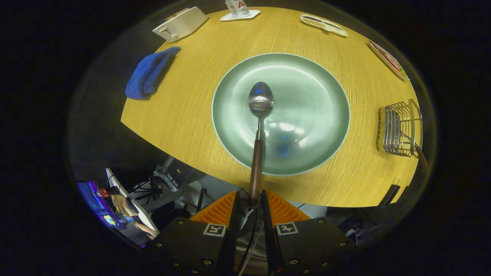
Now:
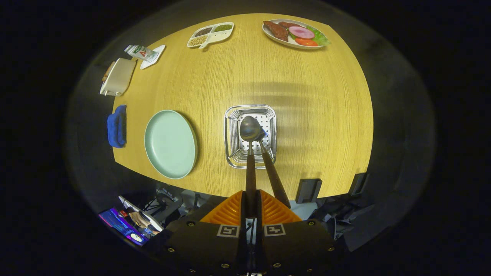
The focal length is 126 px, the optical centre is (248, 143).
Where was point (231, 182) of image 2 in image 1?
[348, 184]
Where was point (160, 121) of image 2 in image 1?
[262, 68]
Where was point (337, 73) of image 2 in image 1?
out of view
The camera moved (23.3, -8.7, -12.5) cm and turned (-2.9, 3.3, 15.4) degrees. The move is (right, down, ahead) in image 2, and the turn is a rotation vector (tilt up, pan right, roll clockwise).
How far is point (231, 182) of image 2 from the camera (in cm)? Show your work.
In image 1: (348, 184)
Lens distortion: too large to triangulate
Estimated depth: about 30.3 cm
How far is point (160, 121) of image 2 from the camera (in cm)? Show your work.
In image 1: (262, 68)
Lens distortion: too large to triangulate
Estimated depth: about 30.2 cm
